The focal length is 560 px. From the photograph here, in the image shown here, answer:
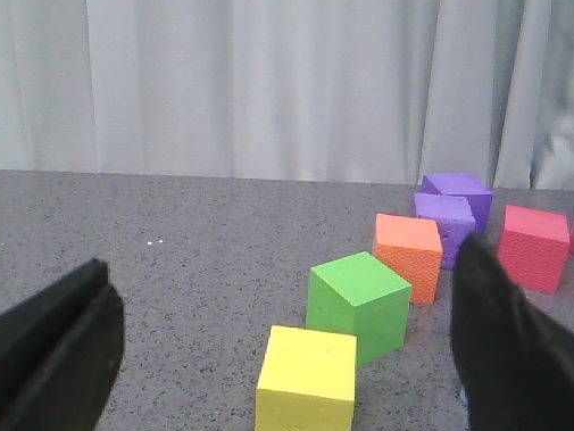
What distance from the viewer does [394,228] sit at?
21.36 inches

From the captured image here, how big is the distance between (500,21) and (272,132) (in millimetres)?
327

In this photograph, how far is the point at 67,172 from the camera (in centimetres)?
77.6

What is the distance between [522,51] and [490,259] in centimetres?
69.3

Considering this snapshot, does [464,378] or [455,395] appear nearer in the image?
[464,378]

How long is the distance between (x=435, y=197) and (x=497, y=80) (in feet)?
0.75

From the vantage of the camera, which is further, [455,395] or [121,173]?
[121,173]

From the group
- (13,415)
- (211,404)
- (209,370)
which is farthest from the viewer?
(209,370)

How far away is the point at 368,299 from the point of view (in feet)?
1.42

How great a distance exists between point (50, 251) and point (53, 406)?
553 millimetres

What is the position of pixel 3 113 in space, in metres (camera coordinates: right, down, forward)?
(-0.372, -0.135, 0.741)

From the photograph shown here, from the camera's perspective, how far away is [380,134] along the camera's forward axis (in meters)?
0.76

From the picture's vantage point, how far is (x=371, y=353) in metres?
0.46

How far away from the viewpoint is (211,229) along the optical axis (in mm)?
650

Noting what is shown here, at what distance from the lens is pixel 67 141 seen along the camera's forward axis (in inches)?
29.78

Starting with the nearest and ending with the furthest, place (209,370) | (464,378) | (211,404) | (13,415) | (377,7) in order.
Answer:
(13,415), (464,378), (211,404), (209,370), (377,7)

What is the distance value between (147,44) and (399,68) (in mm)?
325

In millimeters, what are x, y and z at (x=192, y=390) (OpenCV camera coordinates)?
(-70, 130, 430)

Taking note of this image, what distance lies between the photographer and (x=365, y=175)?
31.11 inches

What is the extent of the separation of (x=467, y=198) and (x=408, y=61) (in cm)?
20.9

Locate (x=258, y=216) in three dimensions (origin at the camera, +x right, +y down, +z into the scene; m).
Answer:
(-0.035, 0.001, 0.685)

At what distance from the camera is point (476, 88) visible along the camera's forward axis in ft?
2.36

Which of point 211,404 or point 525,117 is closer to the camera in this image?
point 211,404
